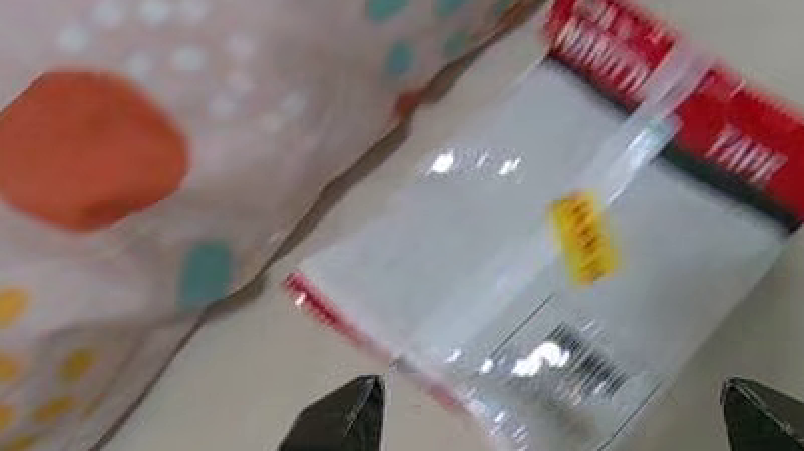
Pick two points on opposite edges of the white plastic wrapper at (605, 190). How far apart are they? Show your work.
Actual size ≈ 15.7 cm
Edges: (432, 390), (716, 63)
Apparent size = sqrt((716 - 432)^2 + (390 - 63)^2) = 433 px
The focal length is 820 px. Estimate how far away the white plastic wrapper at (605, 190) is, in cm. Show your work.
Distance = focal length * actual size / apparent size = 820 * 15.7 / 433 = 29.7 cm
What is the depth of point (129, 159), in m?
0.251
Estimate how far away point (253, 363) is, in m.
0.320
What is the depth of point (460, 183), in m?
0.316
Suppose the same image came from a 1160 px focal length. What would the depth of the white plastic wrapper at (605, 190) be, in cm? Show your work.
Distance = focal length * actual size / apparent size = 1160 * 15.7 / 433 = 42.1 cm
